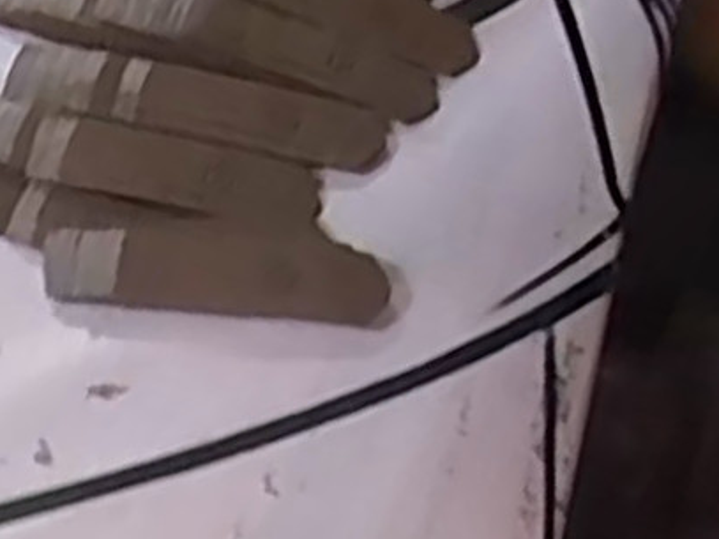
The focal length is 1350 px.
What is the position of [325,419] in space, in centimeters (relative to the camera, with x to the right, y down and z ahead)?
(-1.2, 5.4, 48.7)

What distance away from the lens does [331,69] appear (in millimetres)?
542

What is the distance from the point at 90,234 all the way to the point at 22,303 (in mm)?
36

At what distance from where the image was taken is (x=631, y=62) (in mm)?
578

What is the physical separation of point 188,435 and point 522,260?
0.14 meters

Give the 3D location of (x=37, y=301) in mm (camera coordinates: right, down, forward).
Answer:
(-120, 12, 507)

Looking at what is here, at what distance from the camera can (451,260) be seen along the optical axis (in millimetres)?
520

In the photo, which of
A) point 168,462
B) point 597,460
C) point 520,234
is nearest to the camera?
point 168,462

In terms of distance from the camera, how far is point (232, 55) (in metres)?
0.54

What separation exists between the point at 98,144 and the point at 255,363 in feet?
0.36

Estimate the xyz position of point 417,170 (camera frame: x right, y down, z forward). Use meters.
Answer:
(0.023, -0.039, 0.535)

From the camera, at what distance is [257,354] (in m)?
0.50

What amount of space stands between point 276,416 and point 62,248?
0.10 metres

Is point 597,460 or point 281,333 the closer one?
point 281,333

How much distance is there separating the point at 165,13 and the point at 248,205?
9.4 centimetres

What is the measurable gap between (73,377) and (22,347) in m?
0.02

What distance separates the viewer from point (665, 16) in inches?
22.69

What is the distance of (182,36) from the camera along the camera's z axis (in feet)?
1.78

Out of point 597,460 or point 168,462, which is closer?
point 168,462

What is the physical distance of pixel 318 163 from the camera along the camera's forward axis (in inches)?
20.89

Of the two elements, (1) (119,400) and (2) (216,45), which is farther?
(2) (216,45)

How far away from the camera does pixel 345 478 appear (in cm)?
47.5

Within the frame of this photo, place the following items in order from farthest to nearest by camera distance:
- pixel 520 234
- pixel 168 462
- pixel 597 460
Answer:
pixel 597 460
pixel 520 234
pixel 168 462
